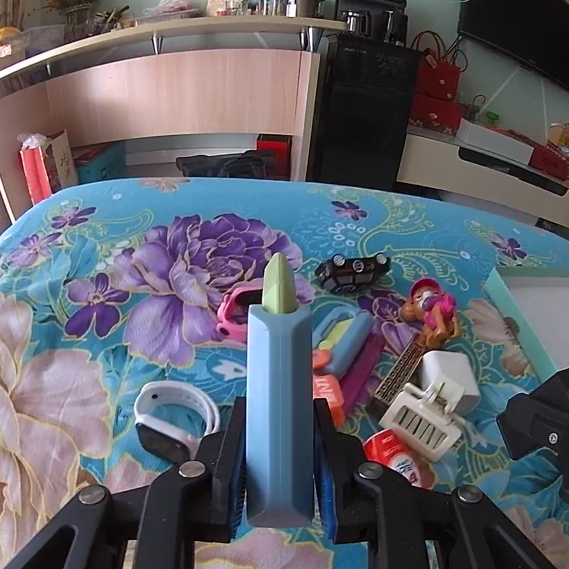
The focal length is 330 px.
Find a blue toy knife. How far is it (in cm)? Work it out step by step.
Position in the image: (279, 402)
Opposite edges: (246, 391), (311, 392)
Apparent size = √((311 - 246)² + (392 - 391)²) = 65 px
Actual size ≈ 1.7 cm
Distance = focal length · actual size / apparent size = 330 · 1.7 / 65 = 8.6 cm
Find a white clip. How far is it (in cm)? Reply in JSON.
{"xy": [422, 419], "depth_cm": 19.5}
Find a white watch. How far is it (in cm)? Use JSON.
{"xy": [167, 429], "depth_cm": 17.0}
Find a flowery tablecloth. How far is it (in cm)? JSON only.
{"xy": [18, 402], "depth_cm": 19.1}
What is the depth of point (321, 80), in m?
1.111
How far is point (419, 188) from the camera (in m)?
1.401
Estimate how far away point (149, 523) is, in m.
0.054
